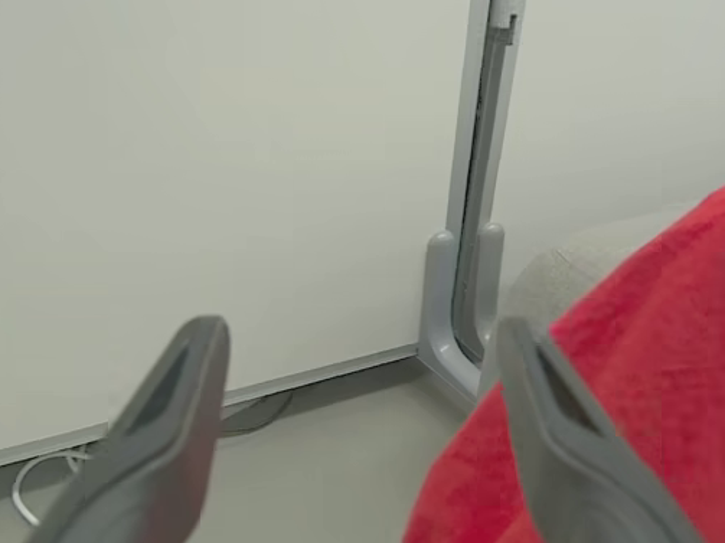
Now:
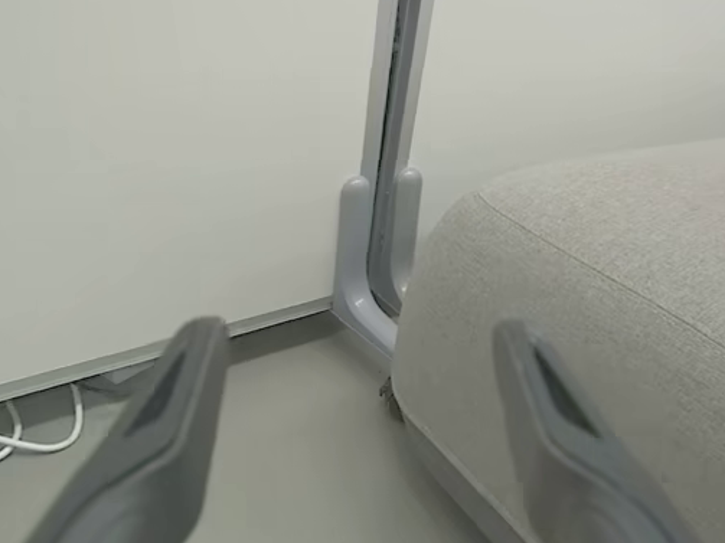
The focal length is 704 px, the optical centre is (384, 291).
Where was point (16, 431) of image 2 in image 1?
hidden
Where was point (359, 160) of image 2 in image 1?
[444, 216]
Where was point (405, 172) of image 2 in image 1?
[488, 226]
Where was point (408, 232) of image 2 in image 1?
[491, 283]
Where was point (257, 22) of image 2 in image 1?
[352, 95]
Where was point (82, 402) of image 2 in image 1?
hidden
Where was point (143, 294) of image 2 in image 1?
[246, 339]
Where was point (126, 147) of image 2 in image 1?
[235, 208]
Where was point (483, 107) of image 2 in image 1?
[563, 163]
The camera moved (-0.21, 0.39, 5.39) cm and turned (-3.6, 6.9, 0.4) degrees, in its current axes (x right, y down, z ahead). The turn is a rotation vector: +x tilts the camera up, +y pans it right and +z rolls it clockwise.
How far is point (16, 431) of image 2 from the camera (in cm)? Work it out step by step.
Same point in image 1: hidden, so can't triangulate
Depth by eye ≈ 74.9 cm
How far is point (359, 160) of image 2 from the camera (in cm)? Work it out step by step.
Same point in image 1: (444, 216)
Lens distortion: small
Without the rotation = (444, 216) rotated by (3.6, -6.9, -0.4) degrees = (359, 171)
Shift in y = 171 - 160 = 11 px
Pixels from centre = 171 - 291 = -120 px
Depth = (focal length · move down - pixels from centre · move ahead) / shift = (704 · 0.39 - (-120) · 5.39) / 11 = (274.56 - (-646.8)) / 11 = 921.36 / 11 = 83.8 cm
